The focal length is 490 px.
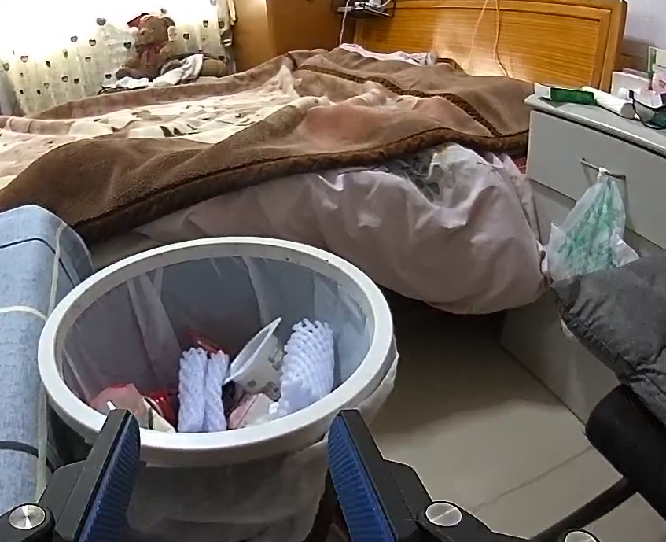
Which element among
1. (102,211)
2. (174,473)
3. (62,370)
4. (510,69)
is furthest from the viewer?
(510,69)

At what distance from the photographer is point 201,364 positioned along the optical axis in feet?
1.237

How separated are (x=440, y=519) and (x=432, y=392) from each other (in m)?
0.935

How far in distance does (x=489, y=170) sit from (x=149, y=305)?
684 millimetres

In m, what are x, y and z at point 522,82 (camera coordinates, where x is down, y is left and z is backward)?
(-0.461, -0.486, -1.074)

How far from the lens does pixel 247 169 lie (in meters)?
0.734

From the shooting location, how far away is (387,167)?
0.842 metres

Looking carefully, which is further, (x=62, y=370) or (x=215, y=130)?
(x=215, y=130)

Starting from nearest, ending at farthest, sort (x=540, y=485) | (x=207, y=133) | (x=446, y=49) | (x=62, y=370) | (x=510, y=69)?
(x=62, y=370)
(x=540, y=485)
(x=207, y=133)
(x=510, y=69)
(x=446, y=49)

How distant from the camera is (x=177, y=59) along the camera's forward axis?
247.2cm

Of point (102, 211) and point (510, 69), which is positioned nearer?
point (102, 211)

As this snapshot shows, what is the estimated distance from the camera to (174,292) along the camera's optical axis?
0.412 m

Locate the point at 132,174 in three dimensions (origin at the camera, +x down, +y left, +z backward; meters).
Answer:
(-0.158, 0.310, -0.708)

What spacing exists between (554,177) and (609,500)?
0.601m

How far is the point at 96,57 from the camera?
2.382 m

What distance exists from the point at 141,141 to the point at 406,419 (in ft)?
2.379

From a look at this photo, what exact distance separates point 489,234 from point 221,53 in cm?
231.5

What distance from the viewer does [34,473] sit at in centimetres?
20.1

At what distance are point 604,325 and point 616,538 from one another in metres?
0.487

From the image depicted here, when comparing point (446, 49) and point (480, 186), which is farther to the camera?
point (446, 49)

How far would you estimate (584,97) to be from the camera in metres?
0.785

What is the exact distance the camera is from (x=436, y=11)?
1.591 meters

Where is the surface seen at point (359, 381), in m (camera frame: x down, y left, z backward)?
(0.061, -0.016, -0.263)
